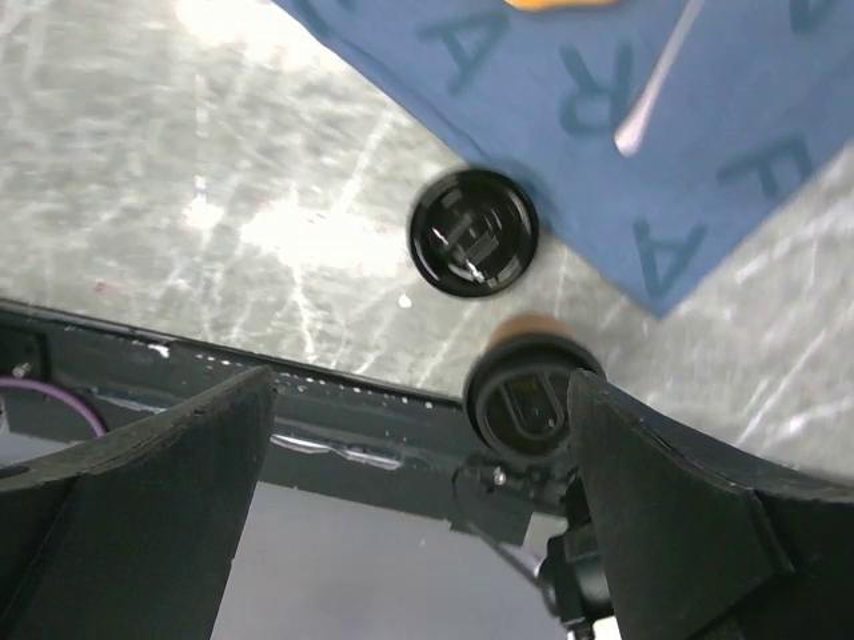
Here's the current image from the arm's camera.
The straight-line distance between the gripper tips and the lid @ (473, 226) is twenty-three centimetres.
